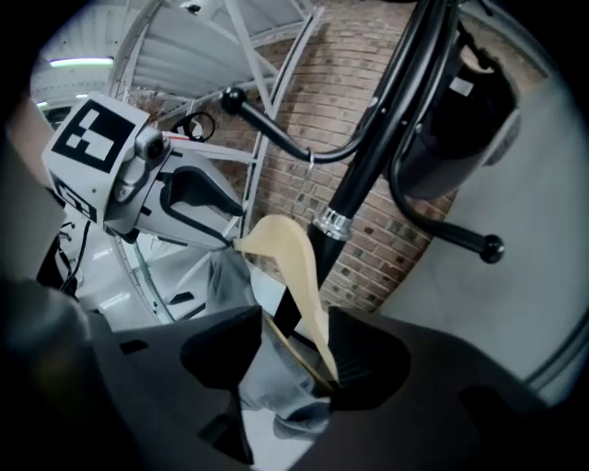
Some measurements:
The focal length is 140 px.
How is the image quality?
Wide-angle distortion, dark corners and slightly soft focus.
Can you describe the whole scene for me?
A gripper at the bottom of the view is near a light wooden hanger, with grey fabric around it, beside a black coat rack with ball-tipped hooks. A dark cap hangs on the rack, and on the left is another gripper-like device with black and white square markers on it. Behind them are a brick wall and a white metal framework.
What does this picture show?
It shows a fisheye view from a gripper of a wooden hanger next to a black coat rack, with a brick wall behind.
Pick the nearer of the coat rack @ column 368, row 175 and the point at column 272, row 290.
the coat rack @ column 368, row 175
